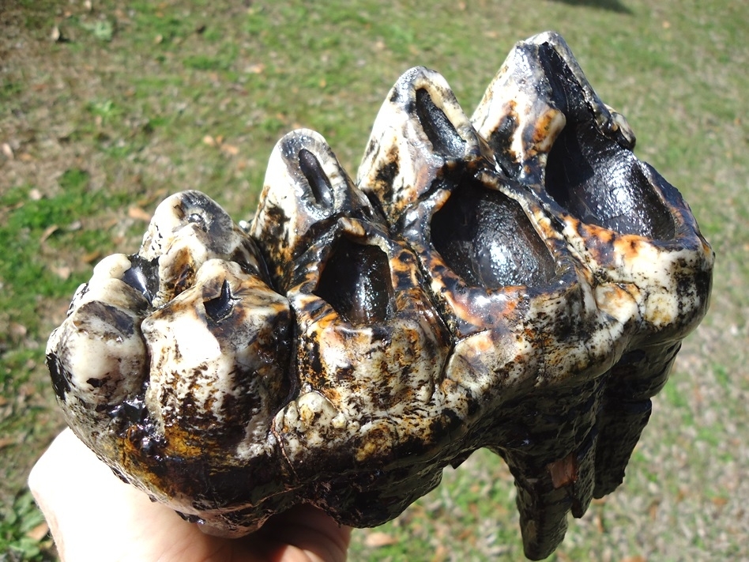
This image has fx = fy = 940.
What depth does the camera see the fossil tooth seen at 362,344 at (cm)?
About 23 cm.
